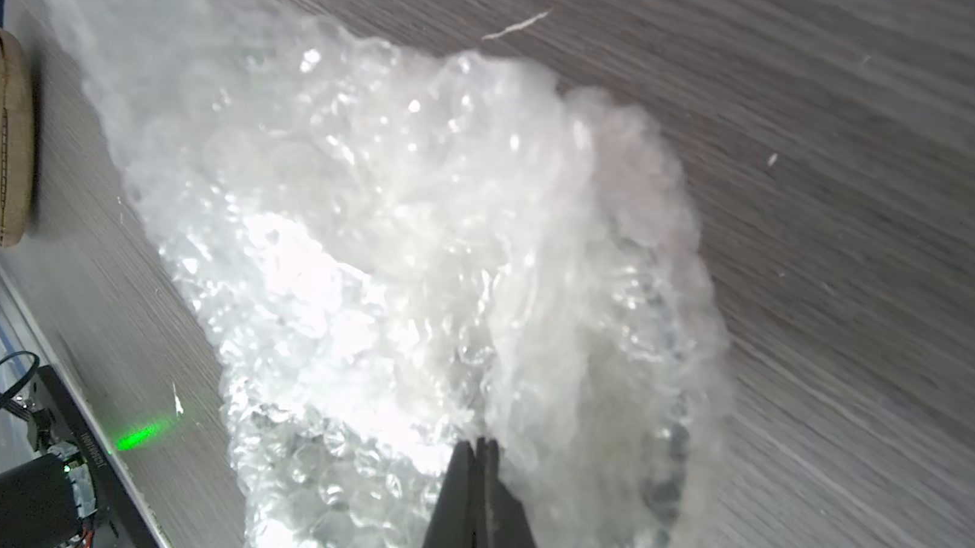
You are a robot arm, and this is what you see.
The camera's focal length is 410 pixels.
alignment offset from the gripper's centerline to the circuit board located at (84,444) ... Left 317 mm, then down 196 mm.
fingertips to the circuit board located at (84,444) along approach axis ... 147 mm.
